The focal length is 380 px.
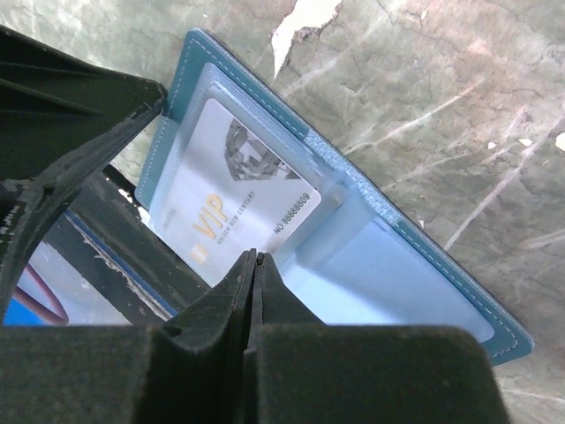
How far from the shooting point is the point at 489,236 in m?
0.120

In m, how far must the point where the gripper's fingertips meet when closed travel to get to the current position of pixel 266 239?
0.017

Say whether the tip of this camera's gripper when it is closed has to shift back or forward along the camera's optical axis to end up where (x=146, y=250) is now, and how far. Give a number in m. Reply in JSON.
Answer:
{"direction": "forward", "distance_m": 0.085}

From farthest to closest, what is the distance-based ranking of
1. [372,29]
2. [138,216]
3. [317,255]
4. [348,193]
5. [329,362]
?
[138,216] → [317,255] → [348,193] → [372,29] → [329,362]

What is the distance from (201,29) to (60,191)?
0.077 m

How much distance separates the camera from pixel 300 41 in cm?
12.3

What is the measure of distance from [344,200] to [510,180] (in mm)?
51

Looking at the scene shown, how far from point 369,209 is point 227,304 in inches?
2.66

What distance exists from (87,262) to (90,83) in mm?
179

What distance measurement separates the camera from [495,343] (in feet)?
0.442

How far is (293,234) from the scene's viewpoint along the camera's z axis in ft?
0.513

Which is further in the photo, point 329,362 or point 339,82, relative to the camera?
point 339,82

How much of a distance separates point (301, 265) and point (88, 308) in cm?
24.5

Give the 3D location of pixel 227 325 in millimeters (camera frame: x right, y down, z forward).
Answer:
(-11, 23, 76)

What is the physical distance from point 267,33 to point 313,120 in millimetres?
33

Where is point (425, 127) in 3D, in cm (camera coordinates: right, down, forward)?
(4.3, -2.5, 11.5)

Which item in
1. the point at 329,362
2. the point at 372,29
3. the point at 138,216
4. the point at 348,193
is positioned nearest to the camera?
the point at 329,362

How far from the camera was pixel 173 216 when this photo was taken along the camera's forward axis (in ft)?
0.640

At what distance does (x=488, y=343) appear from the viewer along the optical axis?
13.6 centimetres

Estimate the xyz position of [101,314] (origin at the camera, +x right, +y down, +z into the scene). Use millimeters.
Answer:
(-151, 86, 315)

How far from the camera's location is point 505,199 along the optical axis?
112mm

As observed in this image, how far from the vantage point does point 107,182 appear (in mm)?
222

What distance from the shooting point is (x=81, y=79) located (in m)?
0.138

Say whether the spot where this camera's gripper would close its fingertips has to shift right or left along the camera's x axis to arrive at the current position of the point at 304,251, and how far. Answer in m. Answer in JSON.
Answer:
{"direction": "right", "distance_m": 0.019}

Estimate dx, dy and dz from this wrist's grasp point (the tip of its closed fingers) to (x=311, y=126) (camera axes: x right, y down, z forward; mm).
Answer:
(20, -48, -14)

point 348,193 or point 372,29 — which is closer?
point 372,29
